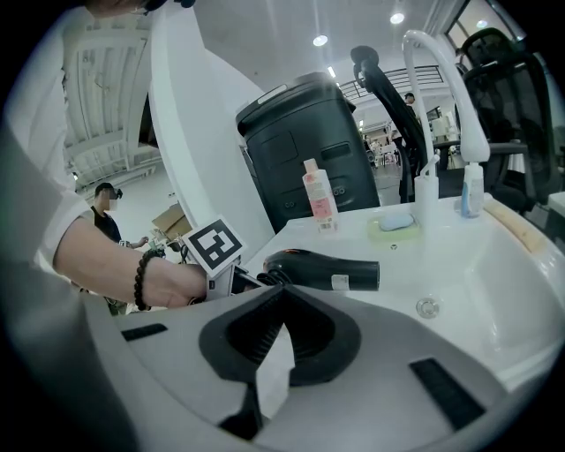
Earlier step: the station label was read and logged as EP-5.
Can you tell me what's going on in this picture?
A wide-angle view from a hand-held gripper shows a white sink with a dark hair dryer, a pink bottle and a soap dish on it, with a large dark container behind and people in a bright indoor space.
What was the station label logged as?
The station label was logged as EP-5.
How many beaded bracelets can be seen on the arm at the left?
Just one
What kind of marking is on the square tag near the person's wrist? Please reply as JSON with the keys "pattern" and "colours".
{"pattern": "blocky square marker", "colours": ["black", "white"]}
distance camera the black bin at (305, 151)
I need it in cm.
Close to 52.3 cm.
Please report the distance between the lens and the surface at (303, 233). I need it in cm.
Close to 42.6 cm.
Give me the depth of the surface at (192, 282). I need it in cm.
I'd say 14.5 cm.
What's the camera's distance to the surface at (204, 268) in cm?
The depth is 14.1 cm.
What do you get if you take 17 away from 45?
Taking 17 away from 45 leaves 28.
